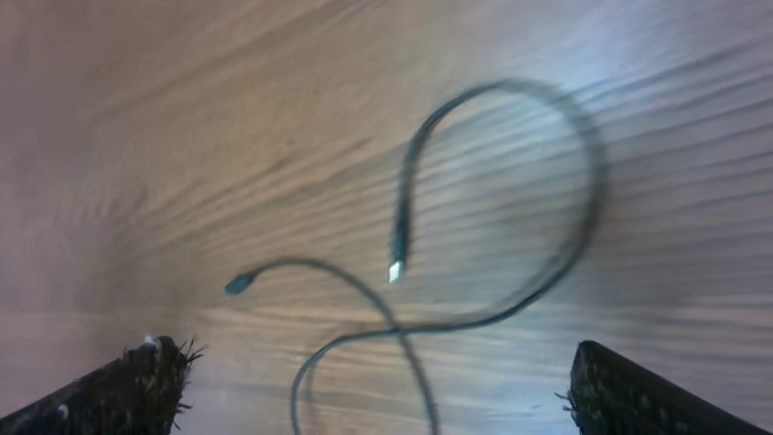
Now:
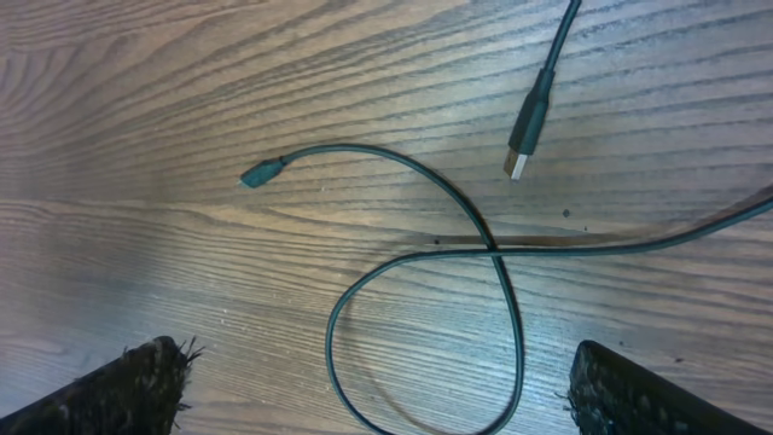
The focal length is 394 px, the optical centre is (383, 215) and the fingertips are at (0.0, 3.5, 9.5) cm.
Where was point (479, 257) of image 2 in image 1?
[389, 336]
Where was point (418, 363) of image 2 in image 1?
[362, 424]
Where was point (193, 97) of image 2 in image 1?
[192, 231]
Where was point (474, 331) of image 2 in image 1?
[396, 394]
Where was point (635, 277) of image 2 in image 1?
[491, 344]
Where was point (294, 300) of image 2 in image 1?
[270, 379]
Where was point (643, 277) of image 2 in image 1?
[496, 343]
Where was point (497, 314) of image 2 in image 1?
[409, 379]
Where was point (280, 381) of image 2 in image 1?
out of view
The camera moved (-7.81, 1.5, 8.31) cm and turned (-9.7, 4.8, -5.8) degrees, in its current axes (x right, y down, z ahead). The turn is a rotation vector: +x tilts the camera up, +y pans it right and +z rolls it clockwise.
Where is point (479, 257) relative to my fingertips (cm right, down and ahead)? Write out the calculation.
Same point in image 1: (389, 336)
Lens distortion: small
Corrected for the turn = (389, 336) rotated by (9.7, -4.8, 5.8) degrees = (348, 265)
Shift in x = 348 - 479 = -131 px
Pixels from centre = 348 - 383 = -35 px
Depth = (focal length × move right - pixels from centre × move ahead) / shift = (394 × (-7.81) - (-35) × 8.31) / (-131) = (-3077.14 - (-290.85)) / (-131) = -2786.29 / (-131) = 21.3 cm
Right of the camera = (x - centre x) × depth / focal length = (479 - 383) × 21.3 / 394 = 5.2 cm
Down from the camera = (y - centre y) × depth / focal length = (257 - 215) × 21.3 / 394 = 2.3 cm
Offset = (right, down, depth) - fingertips = (5.2, 2.3, 21.3) - (0.0, 3.5, 9.5) = (5.2, -1.2, 11.8) cm
If I closed now, would that point be between the fingertips? no
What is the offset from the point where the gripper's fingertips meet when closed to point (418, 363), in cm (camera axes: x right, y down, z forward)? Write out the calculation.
Same point in image 1: (362, 424)
Lens distortion: small
Corrected for the turn = (362, 424) rotated by (9.7, -4.8, 5.8) degrees = (315, 342)
Shift in x = 315 - 418 = -103 px
Pixels from centre = 315 - 383 = -68 px
Depth = (focal length × move right - pixels from centre × move ahead) / shift = (394 × (-7.81) - (-68) × 8.31) / (-103) = (-3077.14 - (-565.08)) / (-103) = -2512.06 / (-103) = 24.4 cm
Right of the camera = (x - centre x) × depth / focal length = (418 - 383) × 24.4 / 394 = 2.2 cm
Down from the camera = (y - centre y) × depth / focal length = (363 - 215) × 24.4 / 394 = 9.2 cm
Offset = (right, down, depth) - fingertips = (2.2, 9.2, 24.4) - (0.0, 3.5, 9.5) = (2.2, 5.7, 14.9) cm
If I closed now, would that point be between the fingertips? no
